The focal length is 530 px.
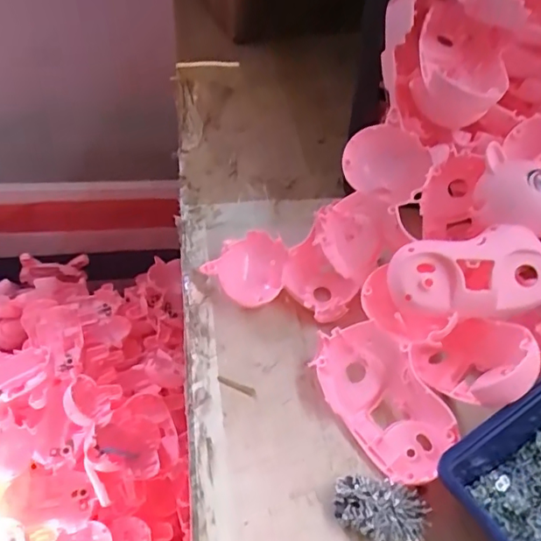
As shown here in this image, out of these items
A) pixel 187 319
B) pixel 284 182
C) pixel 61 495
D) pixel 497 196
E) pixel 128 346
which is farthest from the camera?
pixel 128 346

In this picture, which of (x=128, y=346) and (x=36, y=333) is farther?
(x=128, y=346)

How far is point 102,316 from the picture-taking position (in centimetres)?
94.3

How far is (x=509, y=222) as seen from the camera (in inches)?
15.47

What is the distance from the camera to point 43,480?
68.1cm

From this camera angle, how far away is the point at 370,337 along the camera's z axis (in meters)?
0.403

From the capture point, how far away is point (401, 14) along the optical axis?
1.297 ft

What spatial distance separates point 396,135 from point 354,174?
0.045 metres

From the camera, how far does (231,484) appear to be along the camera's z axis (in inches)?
13.79

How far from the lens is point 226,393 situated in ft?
1.311

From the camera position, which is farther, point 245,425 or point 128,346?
point 128,346

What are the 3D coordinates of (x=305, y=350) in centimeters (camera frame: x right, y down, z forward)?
(2.8, 6.4, 42.5)

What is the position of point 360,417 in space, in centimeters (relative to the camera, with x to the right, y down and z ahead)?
(6.5, 10.7, 38.7)

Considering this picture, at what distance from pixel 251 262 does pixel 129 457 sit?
365 mm

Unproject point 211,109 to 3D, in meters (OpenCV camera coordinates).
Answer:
(-0.075, -0.203, 0.673)

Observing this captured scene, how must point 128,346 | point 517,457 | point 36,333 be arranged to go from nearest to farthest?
point 517,457 < point 36,333 < point 128,346

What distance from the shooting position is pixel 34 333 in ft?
2.688

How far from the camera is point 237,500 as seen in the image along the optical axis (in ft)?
1.130

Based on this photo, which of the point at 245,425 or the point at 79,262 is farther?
the point at 79,262

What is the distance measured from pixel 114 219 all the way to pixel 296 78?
51.4cm

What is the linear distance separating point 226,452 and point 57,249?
87.9 cm

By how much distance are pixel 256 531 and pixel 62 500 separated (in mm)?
427

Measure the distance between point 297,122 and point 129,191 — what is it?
0.527 meters
